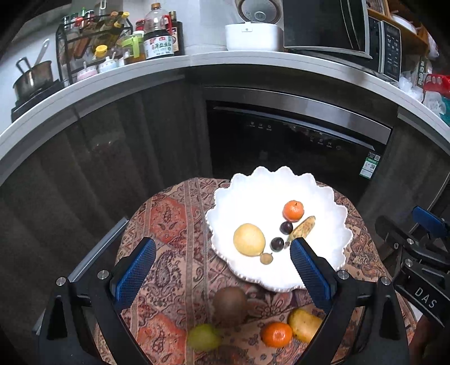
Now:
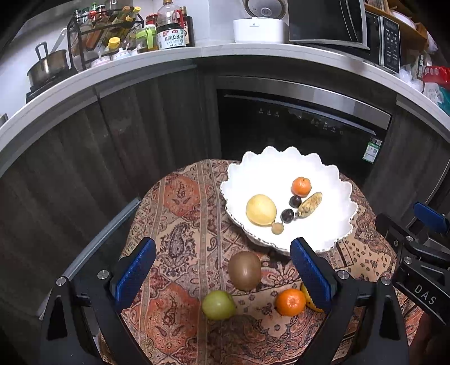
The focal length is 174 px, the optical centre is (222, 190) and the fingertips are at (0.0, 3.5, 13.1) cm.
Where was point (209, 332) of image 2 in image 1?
[197, 360]
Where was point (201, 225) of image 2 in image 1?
[187, 253]
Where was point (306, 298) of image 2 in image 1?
[293, 331]
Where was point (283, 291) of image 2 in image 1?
[270, 323]
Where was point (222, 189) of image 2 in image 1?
[207, 219]
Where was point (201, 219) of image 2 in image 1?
[187, 246]
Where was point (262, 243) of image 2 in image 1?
[248, 278]
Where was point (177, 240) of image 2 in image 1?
[163, 269]
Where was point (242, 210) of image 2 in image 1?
[229, 240]
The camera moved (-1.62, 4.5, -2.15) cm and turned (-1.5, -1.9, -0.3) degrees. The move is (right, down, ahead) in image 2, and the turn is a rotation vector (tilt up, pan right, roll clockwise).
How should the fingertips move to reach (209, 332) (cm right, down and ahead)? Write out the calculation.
In image 1: (197, 360)
Lens distortion: too large to triangulate
Estimated depth ≈ 19.8 cm
Right of the camera ≈ -2.0 cm
Down from the camera ≈ 21.7 cm
Offset = (right, down, depth) - fingertips = (-2.0, 21.7, 19.8) - (0.0, 3.5, 13.1) = (-2.0, 18.2, 6.7) cm
Between the fingers? no
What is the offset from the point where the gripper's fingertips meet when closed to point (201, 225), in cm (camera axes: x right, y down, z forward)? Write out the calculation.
In image 1: (187, 253)
Lens distortion: too large to triangulate
Estimated depth ≈ 35.0 cm
Right of the camera = (x - centre x) * depth / focal length = (201 - 222) * 35.0 / 174 = -4.2 cm
Down from the camera = (y - centre y) * depth / focal length = (225 - 190) * 35.0 / 174 = 7.0 cm
Offset = (right, down, depth) - fingertips = (-4.2, 7.0, 35.0) - (0.0, 3.5, 13.1) = (-4.2, 3.5, 21.9) cm
Between the fingers? no
